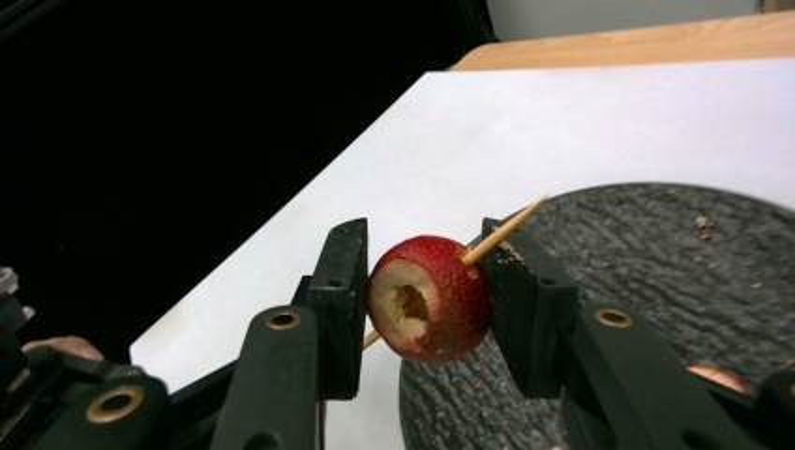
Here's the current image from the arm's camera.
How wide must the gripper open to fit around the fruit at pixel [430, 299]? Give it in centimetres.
2.6cm wide.
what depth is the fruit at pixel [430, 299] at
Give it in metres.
Approximately 0.084m.
